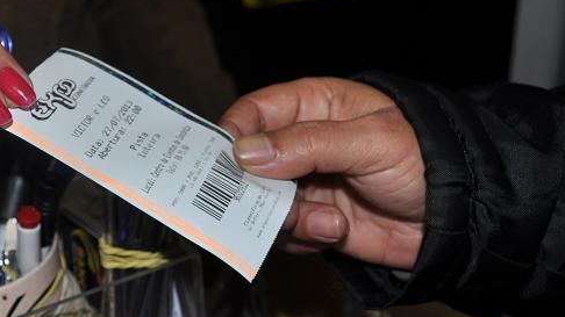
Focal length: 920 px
Report the longest visible dimension of the paper ticket with barcode seen at (155, 158).
Answer: 15.6 cm
To pick up the paper ticket with barcode seen at (155, 158), how wide is it across?
Answer: 5.6 cm
How far into the scene is the paper ticket with barcode seen at (155, 158), counting from the camera?
Answer: 48.2 cm
